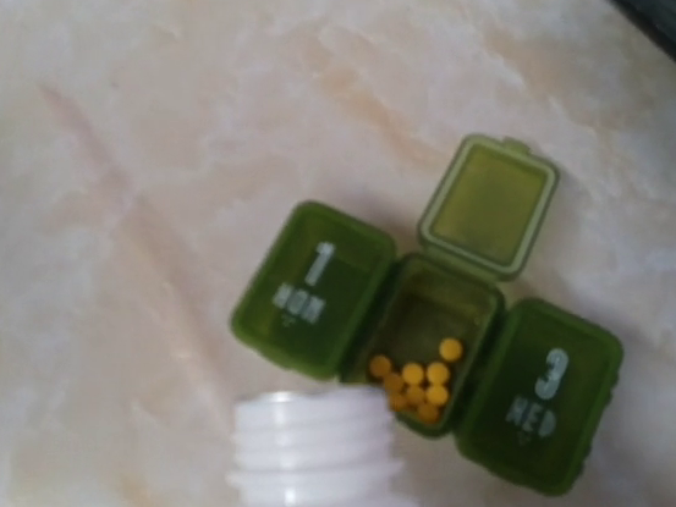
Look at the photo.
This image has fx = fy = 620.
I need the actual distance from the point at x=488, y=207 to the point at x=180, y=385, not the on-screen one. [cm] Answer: Straight-line distance, the point at x=488, y=207 to the point at x=180, y=385: 9.7 centimetres.
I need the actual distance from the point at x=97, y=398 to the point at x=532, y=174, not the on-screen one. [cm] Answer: Straight-line distance, the point at x=97, y=398 to the point at x=532, y=174: 13.7 centimetres.
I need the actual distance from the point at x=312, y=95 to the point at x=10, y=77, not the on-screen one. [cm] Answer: Straight-line distance, the point at x=312, y=95 to the point at x=10, y=77: 11.7 centimetres.
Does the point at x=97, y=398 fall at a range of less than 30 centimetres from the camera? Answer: yes
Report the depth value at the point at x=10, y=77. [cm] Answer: Looking through the camera, the point at x=10, y=77 is about 21.3 centimetres away.
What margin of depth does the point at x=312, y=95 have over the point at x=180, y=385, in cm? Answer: Taking the point at x=180, y=385 as the reference, the point at x=312, y=95 is farther away by 3.2 centimetres.
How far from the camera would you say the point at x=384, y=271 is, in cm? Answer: In this image, the depth of the point at x=384, y=271 is roughly 14.9 centimetres.
